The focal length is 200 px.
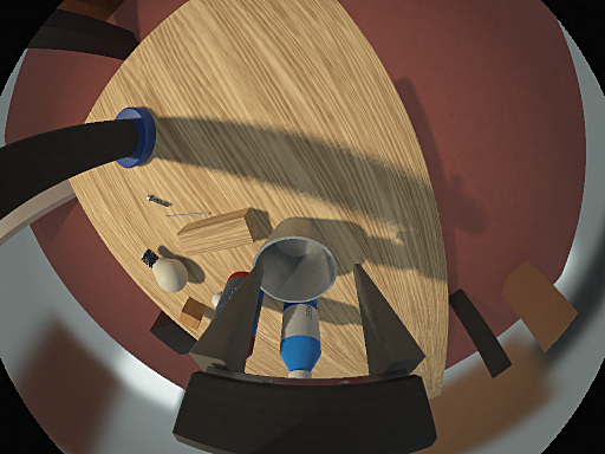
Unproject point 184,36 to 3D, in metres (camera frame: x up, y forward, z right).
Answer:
(0.249, 0.151, -0.154)

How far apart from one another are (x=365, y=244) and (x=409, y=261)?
9.1 cm

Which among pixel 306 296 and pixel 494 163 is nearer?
pixel 306 296

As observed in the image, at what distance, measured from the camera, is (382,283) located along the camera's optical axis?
1.049ft

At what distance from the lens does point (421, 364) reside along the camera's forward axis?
50.1 centimetres

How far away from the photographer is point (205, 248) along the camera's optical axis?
25.2cm

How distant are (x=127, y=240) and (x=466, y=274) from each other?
7.425 ft

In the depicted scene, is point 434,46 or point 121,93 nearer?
point 121,93

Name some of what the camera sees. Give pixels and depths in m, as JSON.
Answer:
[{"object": "bolt", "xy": [156, 200], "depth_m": 0.247}, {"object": "bottle", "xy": [300, 338], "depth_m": 0.241}, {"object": "cube", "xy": [193, 313], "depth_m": 0.315}, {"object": "bulb", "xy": [167, 271], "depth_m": 0.258}, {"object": "cup", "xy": [296, 261], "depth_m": 0.281}, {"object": "block", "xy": [219, 232], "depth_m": 0.240}]

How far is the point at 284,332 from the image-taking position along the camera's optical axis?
26.1 cm

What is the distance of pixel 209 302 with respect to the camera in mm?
343

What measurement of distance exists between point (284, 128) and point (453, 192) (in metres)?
1.40

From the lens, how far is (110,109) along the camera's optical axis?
0.18 meters

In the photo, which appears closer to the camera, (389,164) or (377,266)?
(389,164)

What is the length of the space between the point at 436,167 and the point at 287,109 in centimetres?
124.1

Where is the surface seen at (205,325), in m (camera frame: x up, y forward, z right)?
(-0.217, 0.380, -0.214)

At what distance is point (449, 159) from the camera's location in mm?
1034

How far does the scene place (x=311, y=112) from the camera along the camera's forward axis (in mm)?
209
